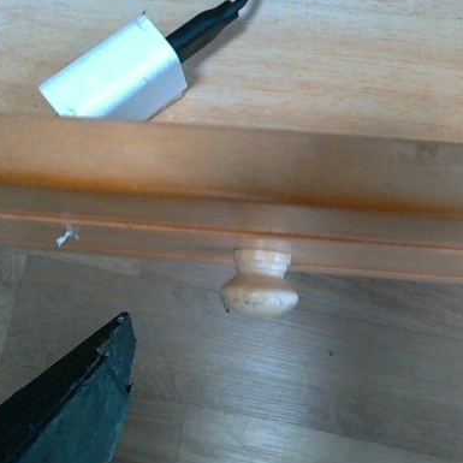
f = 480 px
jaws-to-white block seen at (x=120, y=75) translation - left 64 millimeters, up 29 millimeters, forward 92 millimeters
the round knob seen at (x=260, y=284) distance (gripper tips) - 46 millimeters
